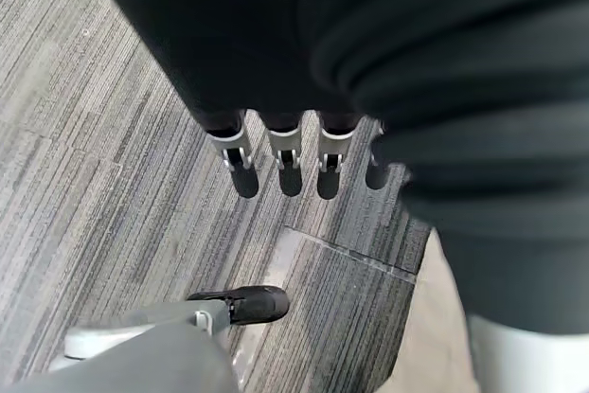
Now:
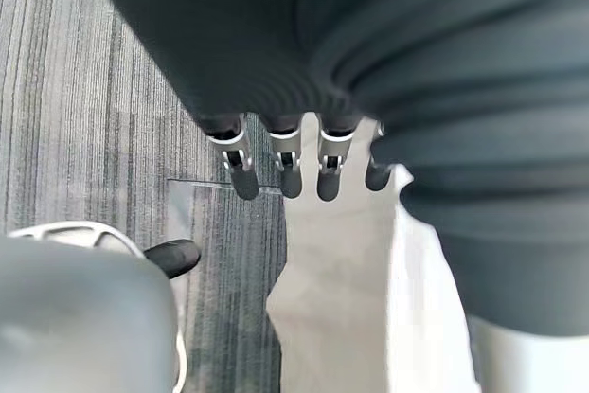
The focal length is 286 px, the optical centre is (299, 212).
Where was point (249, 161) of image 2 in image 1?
on the gripper
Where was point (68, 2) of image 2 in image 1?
hidden
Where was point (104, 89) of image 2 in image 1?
[260, 134]
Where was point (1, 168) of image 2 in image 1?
[158, 176]
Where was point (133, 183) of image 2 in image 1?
[254, 220]
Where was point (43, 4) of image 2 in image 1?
hidden
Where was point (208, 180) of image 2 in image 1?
[319, 237]
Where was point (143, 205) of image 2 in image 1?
[256, 243]
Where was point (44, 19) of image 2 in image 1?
hidden
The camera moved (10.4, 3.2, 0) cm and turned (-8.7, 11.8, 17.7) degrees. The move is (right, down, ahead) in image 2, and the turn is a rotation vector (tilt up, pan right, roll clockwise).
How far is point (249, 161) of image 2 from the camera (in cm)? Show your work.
In image 1: it moves with the camera, so can't triangulate
Estimated depth ≈ 14.8 cm
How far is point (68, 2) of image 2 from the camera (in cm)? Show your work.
In image 1: hidden, so can't triangulate
Estimated depth ≈ 51.3 cm
